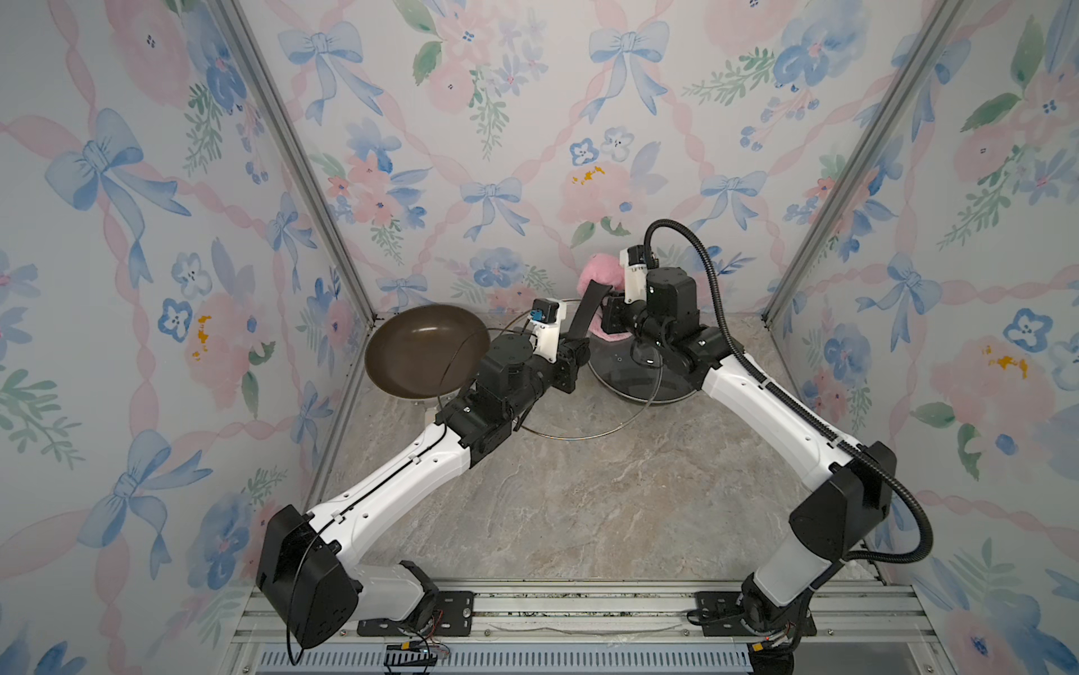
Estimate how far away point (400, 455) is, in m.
0.494
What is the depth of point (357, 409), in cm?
104.5
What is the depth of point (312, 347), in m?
0.992
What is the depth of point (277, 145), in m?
0.852
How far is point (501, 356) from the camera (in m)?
0.534
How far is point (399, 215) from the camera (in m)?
1.024
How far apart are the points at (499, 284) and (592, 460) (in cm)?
55.6
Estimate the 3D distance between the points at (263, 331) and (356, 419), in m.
0.312
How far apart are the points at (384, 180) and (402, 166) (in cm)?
5.8
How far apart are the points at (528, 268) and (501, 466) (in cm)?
53.7
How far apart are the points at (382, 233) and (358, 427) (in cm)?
48.6
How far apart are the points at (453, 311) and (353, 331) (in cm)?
29.9
